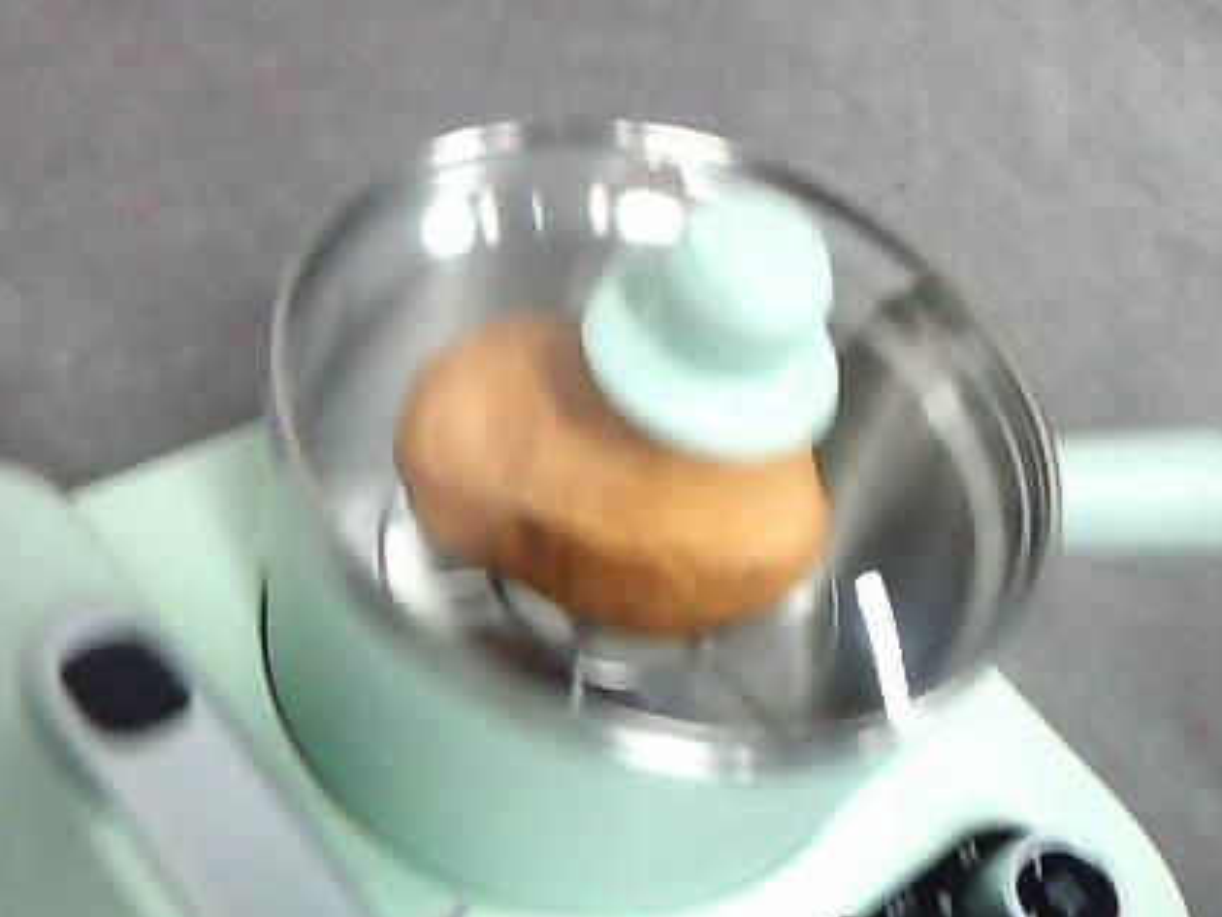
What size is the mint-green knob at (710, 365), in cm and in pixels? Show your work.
True size ≈ 4.3 cm
Endpoints: (701, 204), (715, 454)
Size in pixels = sqrt((715 - 701)^2 + (454 - 204)^2) = 250 px
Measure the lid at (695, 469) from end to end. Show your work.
True size ≈ 15.5 cm
Endpoints: (314, 243), (992, 645)
Size in pixels = sqrt((992 - 314)^2 + (645 - 243)^2) = 788 px
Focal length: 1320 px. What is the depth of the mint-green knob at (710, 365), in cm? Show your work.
Distance = focal length * true size / size in pixels = 1320 * 4.3 / 250 = 22.7 cm
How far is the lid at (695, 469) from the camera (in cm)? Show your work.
Distance = focal length * true size / size in pixels = 1320 * 15.5 / 788 = 26.0 cm
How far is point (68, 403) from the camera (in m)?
0.393
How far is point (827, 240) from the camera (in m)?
0.304
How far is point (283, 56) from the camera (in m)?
0.497
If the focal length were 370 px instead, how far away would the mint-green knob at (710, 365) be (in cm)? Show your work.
Distance = focal length * true size / size in pixels = 370 * 4.3 / 250 = 6.4 cm
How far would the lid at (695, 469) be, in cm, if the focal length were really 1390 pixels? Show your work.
Distance = focal length * true size / size in pixels = 1390 * 15.5 / 788 = 27.3 cm
